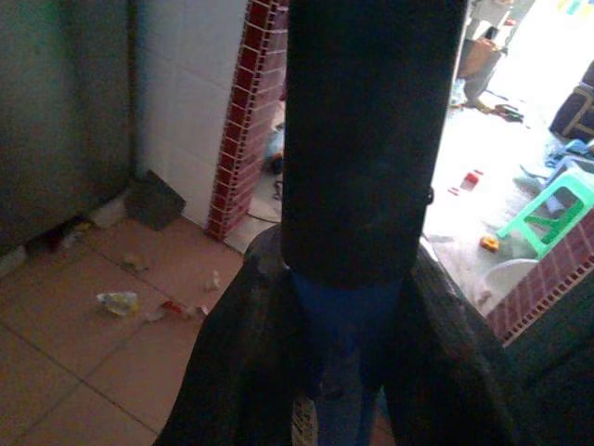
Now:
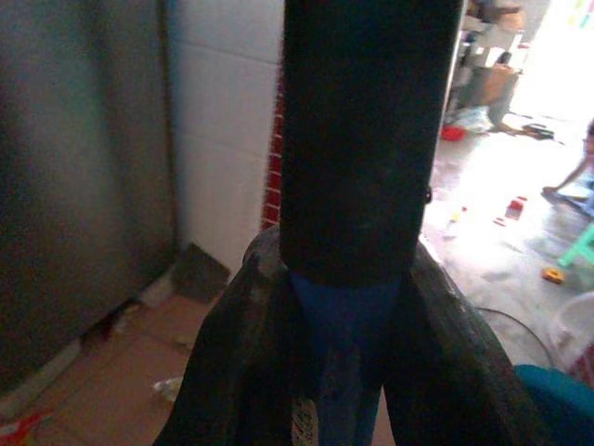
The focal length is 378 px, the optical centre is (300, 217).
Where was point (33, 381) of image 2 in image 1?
out of view
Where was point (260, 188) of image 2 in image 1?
[221, 119]
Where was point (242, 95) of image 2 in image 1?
[211, 21]
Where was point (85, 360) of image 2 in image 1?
[31, 267]
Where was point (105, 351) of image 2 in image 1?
[51, 262]
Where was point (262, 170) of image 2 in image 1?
[224, 101]
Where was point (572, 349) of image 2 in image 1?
[488, 305]
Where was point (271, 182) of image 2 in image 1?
[232, 115]
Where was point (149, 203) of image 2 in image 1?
[107, 121]
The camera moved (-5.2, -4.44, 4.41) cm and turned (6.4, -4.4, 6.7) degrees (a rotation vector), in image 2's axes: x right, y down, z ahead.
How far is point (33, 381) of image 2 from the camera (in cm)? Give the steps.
Match in image 1: out of view, so can't triangulate
Estimated depth ≈ 84.9 cm
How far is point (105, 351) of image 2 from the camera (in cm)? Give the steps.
Match in image 1: (51, 262)
Lens distortion: small
Without the rotation = (51, 262) rotated by (-6.4, 4.4, -6.7) degrees = (95, 329)
Shift in y = 329 − 351 = -22 px
Pixels from centre = 329 − 217 = 112 px
Depth = (focal length × move down − pixels from centre × move ahead) / shift = (378 × (-4.44) − 112 × 4.41) / (-22) = (-1678.32 − 493.92) / (-22) = -2172.24 / (-22) = 98.7 cm
